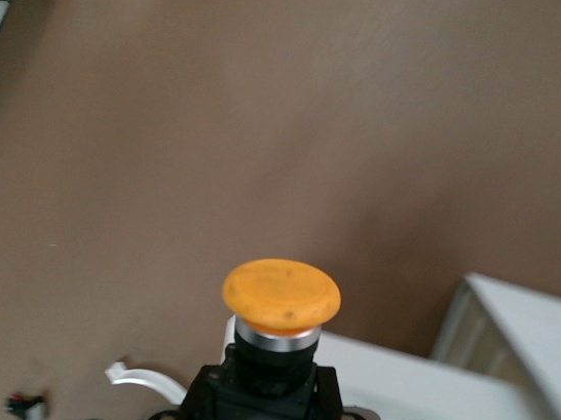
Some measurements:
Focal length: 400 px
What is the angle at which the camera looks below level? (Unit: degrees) about 73°
